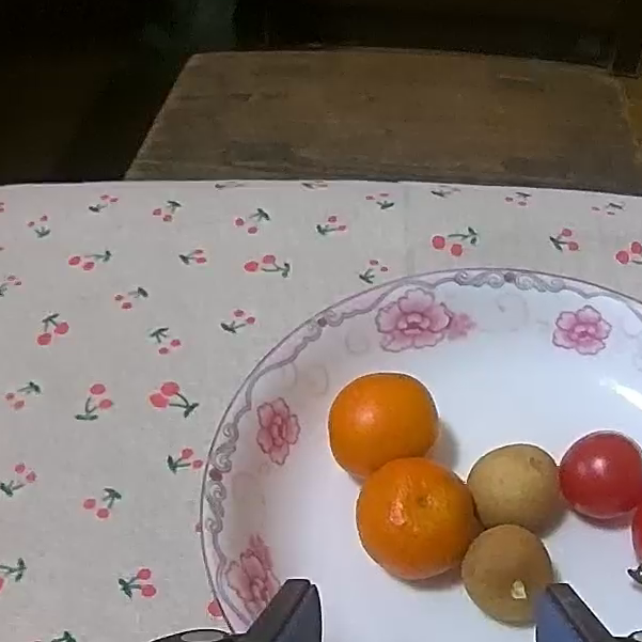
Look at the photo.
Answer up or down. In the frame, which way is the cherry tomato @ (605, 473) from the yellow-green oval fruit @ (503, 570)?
Up.
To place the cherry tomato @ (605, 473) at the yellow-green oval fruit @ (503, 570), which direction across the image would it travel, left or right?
Left.
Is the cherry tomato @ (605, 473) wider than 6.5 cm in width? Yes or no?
No.
